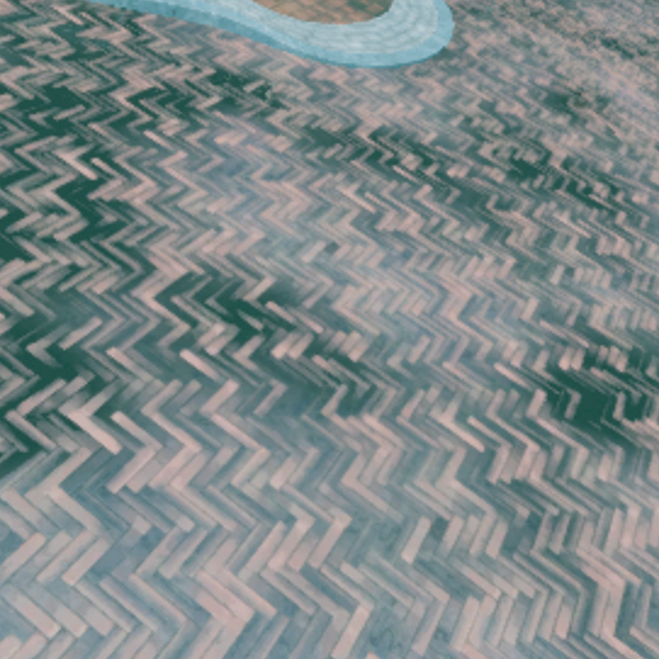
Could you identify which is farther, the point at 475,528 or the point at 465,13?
the point at 465,13

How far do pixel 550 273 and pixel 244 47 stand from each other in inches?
160

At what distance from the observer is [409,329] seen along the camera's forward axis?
6.10m

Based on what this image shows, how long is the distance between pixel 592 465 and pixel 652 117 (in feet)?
23.5

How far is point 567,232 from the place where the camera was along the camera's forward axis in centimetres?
803

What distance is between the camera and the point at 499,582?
483 cm

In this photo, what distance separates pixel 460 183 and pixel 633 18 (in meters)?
8.85

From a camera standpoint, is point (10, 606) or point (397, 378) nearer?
point (10, 606)

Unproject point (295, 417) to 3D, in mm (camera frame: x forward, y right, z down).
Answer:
(5082, -238, 549)

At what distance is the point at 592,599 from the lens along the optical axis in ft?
16.4

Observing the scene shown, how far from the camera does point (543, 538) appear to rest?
17.0 ft

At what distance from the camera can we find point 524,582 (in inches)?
193

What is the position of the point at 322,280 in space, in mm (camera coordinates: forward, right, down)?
(6105, -76, -399)

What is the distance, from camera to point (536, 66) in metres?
11.0

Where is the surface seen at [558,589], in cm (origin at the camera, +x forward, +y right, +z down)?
(495, 135, 154)

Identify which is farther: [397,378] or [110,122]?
[110,122]

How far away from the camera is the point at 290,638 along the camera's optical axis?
13.4 feet

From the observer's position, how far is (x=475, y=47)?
1071cm

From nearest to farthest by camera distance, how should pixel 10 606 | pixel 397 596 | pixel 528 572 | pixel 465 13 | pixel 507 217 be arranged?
pixel 10 606
pixel 397 596
pixel 528 572
pixel 507 217
pixel 465 13

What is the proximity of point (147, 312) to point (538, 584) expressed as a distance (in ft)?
9.80

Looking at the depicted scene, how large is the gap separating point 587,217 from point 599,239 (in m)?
0.36

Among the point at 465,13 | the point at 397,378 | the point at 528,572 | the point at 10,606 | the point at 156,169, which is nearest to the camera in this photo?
the point at 10,606

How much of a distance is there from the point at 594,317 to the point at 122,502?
4.64 meters
